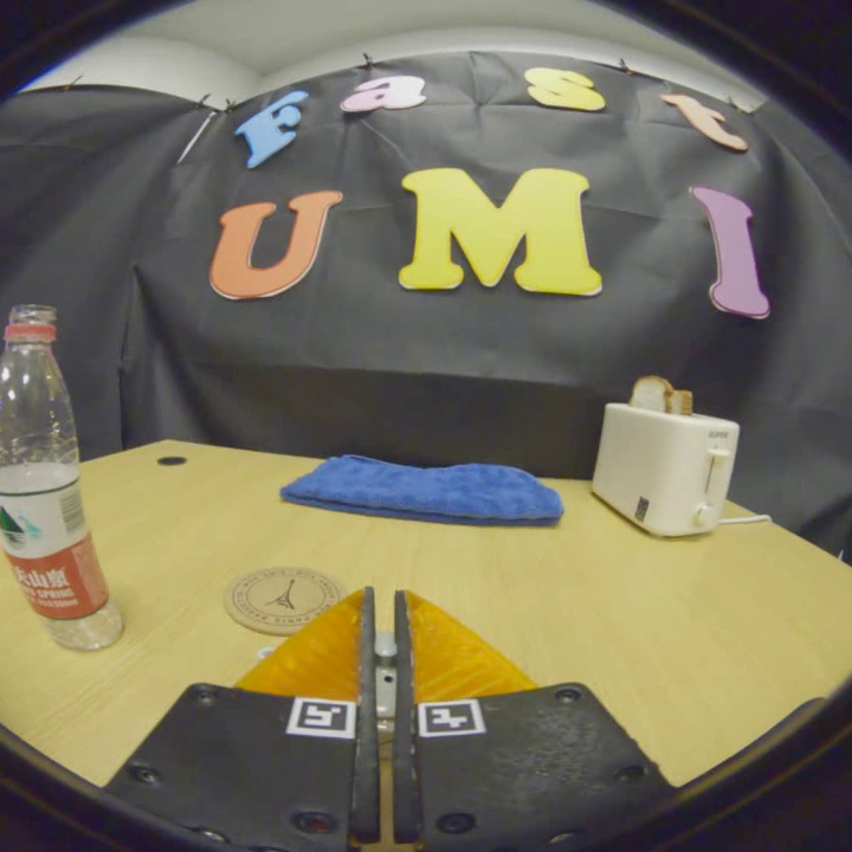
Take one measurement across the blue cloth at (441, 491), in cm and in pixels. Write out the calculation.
Actual size ≈ 34.9 cm
Edge pixels: (294, 482), (560, 499)
Size in the image = √((560 − 294)² + (499 − 482)²) = 267 px
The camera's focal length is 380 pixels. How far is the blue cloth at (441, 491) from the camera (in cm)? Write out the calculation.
Depth = focal length × actual size ÷ size in the image = 380 × 34.9 ÷ 267 = 49.7 cm
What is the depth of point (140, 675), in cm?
13.6
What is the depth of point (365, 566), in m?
0.32
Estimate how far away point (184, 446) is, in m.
0.73
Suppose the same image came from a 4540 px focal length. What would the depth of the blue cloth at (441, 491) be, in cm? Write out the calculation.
Depth = focal length × actual size ÷ size in the image = 4540 × 34.9 ÷ 267 = 593.4 cm
